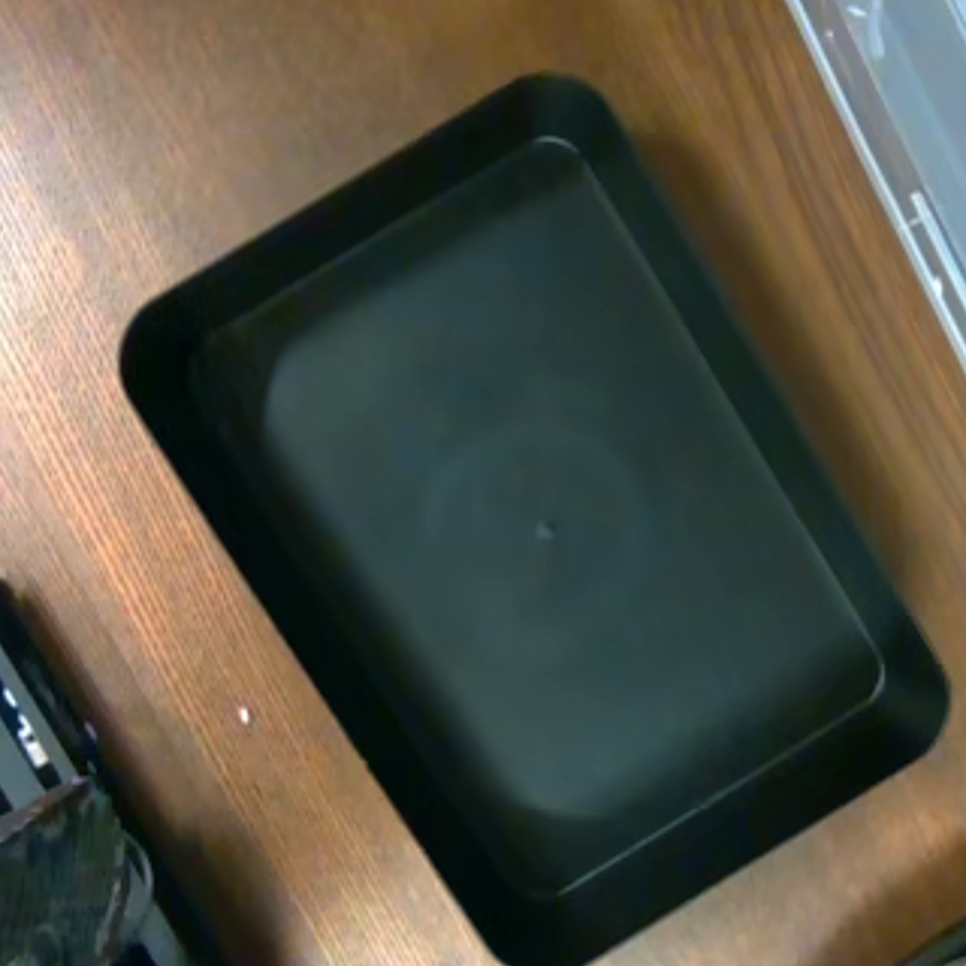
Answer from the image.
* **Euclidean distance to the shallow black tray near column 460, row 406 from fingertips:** 28.2 cm
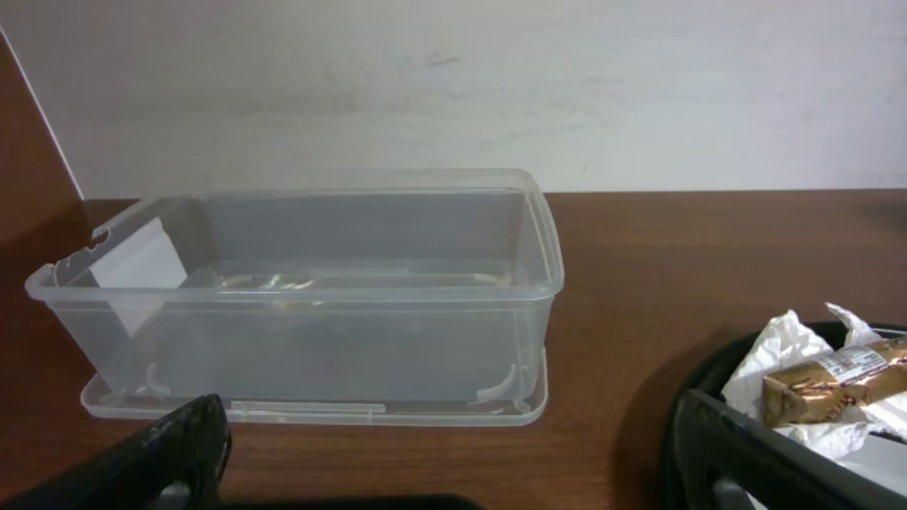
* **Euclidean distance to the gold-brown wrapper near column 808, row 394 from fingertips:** 27.3 cm
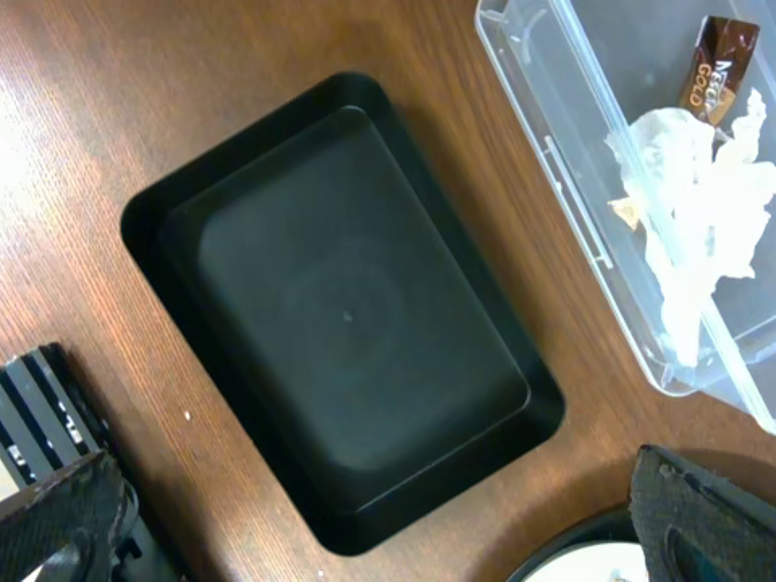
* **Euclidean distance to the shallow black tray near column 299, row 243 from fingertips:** 28.3 cm
